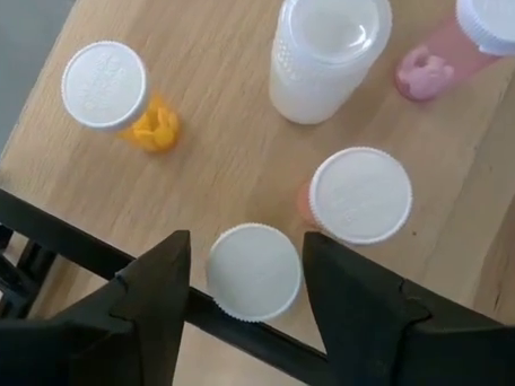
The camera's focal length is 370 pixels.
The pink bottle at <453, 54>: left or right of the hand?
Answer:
Right
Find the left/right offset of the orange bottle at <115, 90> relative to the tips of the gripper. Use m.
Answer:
Left: 0.042 m
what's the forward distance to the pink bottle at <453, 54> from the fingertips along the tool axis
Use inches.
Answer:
1.3 in
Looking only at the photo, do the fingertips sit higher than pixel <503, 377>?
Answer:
Yes
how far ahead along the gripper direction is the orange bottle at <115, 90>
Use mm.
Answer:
17 mm
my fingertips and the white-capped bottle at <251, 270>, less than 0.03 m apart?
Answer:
Yes
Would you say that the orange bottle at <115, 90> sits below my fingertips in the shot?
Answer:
No
